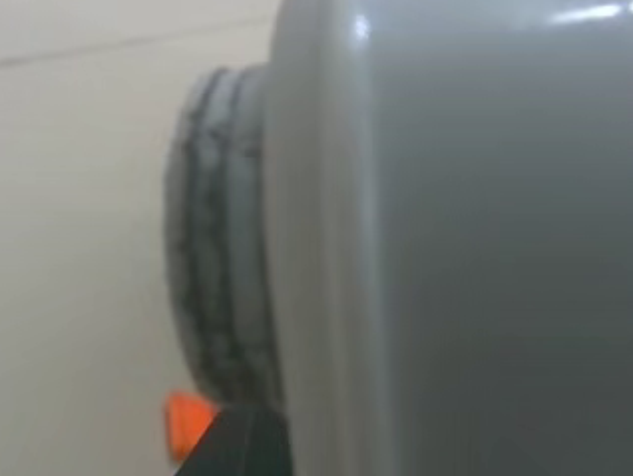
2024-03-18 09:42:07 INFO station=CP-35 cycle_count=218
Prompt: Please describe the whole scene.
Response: A smooth, shiny grey object fills the right side of this blurry close-up, with a round, ridged grey part sticking out from its left side. Behind it is a plain pale surface with a thin dark line near the top. A small bright orange item and something dark are visible near the bottom.

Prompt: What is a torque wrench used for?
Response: A torque wrench is used to tighten a bolt or nut to a chosen amount of turning force.

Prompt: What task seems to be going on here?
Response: The camera seems to be held very close to a smooth grey object, perhaps to handle it, but the exact task isn't clear.

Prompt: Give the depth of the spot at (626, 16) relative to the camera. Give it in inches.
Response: Around 2.1 inches.

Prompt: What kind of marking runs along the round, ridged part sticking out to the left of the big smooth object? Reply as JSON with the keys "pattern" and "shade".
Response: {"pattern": "curved bands", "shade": "dark grey"}

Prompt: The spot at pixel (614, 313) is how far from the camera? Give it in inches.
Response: I'd estimate 2.0 inches.

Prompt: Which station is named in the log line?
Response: The station named in the log line is CP-35.

